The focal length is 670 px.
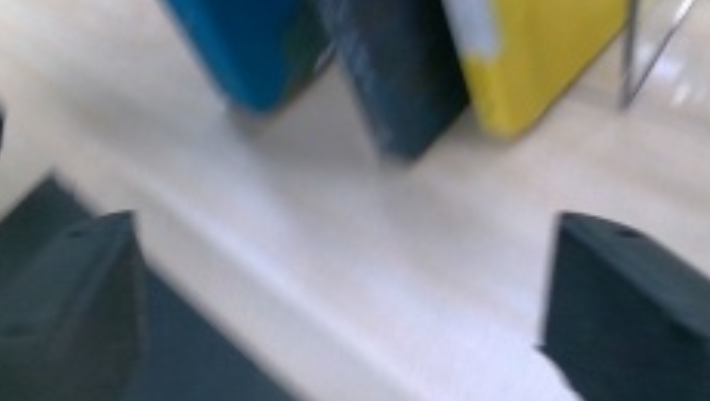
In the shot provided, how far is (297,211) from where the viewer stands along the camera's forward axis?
0.26 meters

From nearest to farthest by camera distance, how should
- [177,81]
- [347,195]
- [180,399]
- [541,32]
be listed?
1. [180,399]
2. [541,32]
3. [347,195]
4. [177,81]

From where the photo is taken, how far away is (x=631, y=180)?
0.776 feet

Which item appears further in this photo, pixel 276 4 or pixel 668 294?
pixel 276 4

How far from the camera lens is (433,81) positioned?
0.793 ft

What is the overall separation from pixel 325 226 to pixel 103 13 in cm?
19.4

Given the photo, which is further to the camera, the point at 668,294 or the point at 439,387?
the point at 439,387

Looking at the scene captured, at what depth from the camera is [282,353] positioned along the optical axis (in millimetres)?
230

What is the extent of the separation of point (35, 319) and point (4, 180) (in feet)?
0.89

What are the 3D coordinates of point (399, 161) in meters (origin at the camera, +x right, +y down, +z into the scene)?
(0.016, -0.015, 0.260)

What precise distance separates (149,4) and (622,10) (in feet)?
0.74

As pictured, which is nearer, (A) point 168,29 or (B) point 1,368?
(B) point 1,368

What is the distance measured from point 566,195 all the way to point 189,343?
5.36 inches

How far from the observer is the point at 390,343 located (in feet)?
0.73

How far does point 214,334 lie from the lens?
0.650 ft

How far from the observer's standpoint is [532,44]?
0.23m

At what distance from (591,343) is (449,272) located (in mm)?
141

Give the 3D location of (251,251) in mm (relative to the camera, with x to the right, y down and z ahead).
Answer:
(-40, 20, 254)

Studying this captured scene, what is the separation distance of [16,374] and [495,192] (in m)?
0.20

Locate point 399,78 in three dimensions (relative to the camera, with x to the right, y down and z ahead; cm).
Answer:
(1.4, -4.1, 22.9)

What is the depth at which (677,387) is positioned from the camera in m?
0.07

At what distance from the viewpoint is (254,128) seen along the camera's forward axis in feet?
0.94

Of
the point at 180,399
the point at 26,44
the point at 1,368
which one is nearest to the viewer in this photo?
the point at 1,368
